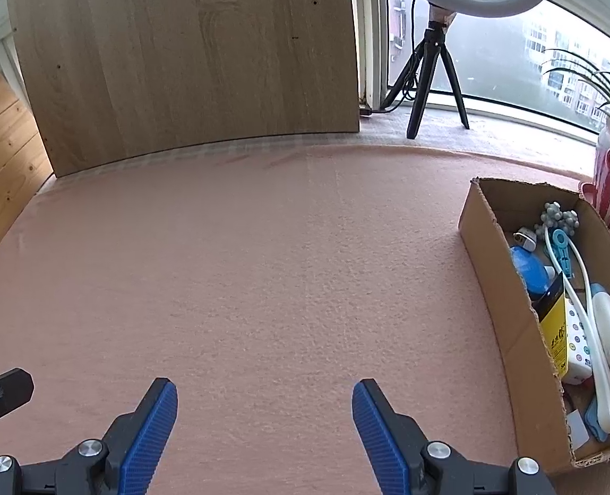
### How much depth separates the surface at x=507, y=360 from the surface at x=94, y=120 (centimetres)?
23.0

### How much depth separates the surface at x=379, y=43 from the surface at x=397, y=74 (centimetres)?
8.5

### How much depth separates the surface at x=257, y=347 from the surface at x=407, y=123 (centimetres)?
27.4

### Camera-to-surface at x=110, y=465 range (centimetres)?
5.4

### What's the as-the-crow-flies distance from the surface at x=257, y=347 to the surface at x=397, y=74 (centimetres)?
56.0

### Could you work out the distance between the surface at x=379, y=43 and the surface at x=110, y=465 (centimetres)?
60.0

